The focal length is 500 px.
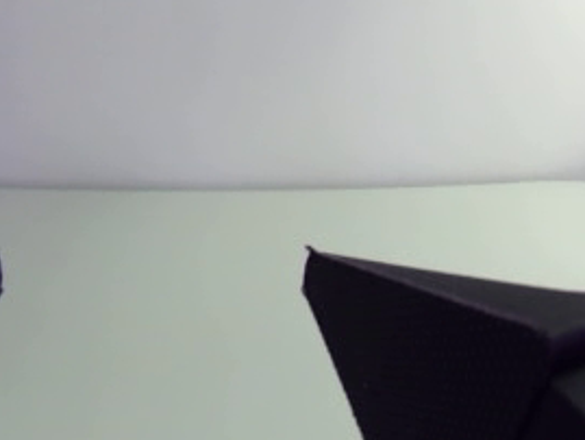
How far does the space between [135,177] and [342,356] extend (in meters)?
0.73

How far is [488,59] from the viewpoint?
2.742 ft

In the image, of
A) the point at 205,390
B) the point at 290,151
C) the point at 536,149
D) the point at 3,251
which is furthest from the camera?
the point at 536,149

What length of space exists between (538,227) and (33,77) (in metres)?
0.82

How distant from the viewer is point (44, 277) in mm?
471

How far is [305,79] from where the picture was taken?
2.535 ft

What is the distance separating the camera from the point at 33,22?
2.105 feet

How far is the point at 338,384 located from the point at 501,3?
75.4 cm

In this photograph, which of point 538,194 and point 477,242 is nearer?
point 477,242

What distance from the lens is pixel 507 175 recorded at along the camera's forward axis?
0.93 m

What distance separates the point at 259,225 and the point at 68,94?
1.200 ft

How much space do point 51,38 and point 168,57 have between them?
0.19 meters

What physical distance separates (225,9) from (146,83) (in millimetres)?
169

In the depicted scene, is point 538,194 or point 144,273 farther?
point 538,194

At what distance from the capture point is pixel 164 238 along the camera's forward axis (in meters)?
0.60

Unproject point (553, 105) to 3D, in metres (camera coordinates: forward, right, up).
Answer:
(0.907, 0.556, 0.199)

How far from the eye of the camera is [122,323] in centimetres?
41.6

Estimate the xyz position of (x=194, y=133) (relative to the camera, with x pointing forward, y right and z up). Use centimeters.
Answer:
(76.6, -15.5, 13.6)

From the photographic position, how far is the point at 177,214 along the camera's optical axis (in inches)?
26.69

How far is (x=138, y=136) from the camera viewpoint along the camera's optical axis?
748 millimetres

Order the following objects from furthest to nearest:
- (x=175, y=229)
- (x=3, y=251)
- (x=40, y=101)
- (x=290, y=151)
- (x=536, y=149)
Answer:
(x=536, y=149), (x=290, y=151), (x=40, y=101), (x=175, y=229), (x=3, y=251)

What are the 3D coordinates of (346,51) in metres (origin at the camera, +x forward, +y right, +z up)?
(0.771, 0.097, 0.266)

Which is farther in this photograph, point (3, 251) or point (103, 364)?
point (3, 251)
